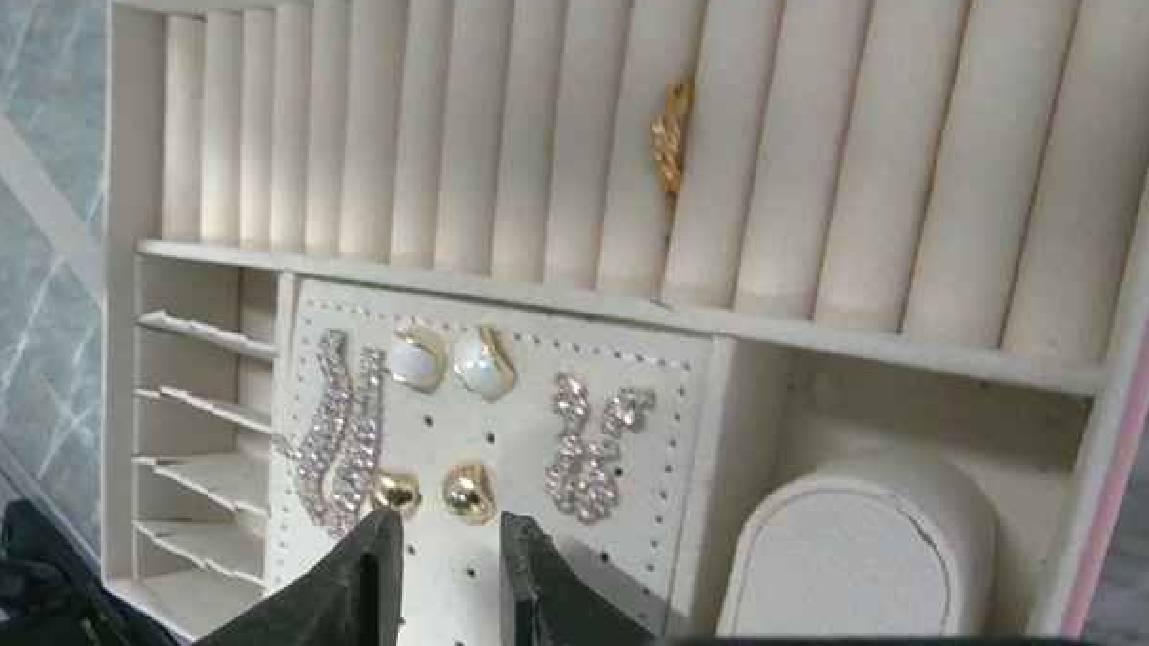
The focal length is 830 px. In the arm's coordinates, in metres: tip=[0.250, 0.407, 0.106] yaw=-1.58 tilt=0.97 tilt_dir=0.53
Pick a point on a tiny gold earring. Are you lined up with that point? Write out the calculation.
Tiny gold earring: pixel (469, 502)
Spot straight below the gripper: (508, 518)
Gap right in the picture ≈ -0.010 m
Gap up in the picture ≈ 0.003 m
Picture right, in the arm's axes = (cos(yaw), sin(yaw)) = (cos(-1.58), sin(-1.58)) = (-0.009, -1.000)
Picture up, in the arm's axes = (-sin(yaw), cos(yaw)) = (1.000, -0.009)
Move = gap right × picture right + gap up × picture up = -0.010 × (-0.009, -1.000) + 0.003 × (1.000, -0.009) = (0.003, 0.010) m
Goal = tip + move = (0.250, 0.407) + (0.003, 0.010) = (0.253, 0.417) m
Length of the move = √(0.003² + 0.010²) = 0.010 m
Lined up (within 0.02 m)? 0.010 < 0.02, so yes
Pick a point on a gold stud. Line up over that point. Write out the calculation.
Gold stud: pixel (391, 483)
Spot straight below the gripper: (508, 518)
Gap right in the picture ≈ -0.029 m
Gap up in the picture ≈ 0.005 m
Picture right, in the arm's axes = (cos(yaw), sin(yaw)) = (cos(-1.58), sin(-1.58)) = (-0.009, -1.000)
Picture up, in the arm's axes = (-sin(yaw), cos(yaw)) = (1.000, -0.009)
Move = gap right × picture right + gap up × picture up = -0.029 × (-0.009, -1.000) + 0.005 × (1.000, -0.009) = (0.005, 0.029) m
Goal = tip + move = (0.250, 0.407) + (0.005, 0.029) = (0.255, 0.436) m
Length of the move = √(0.005² + 0.029²) = 0.029 m
Lined up before the move (within 0.02 m)? 0.029 ≥ 0.02, so no
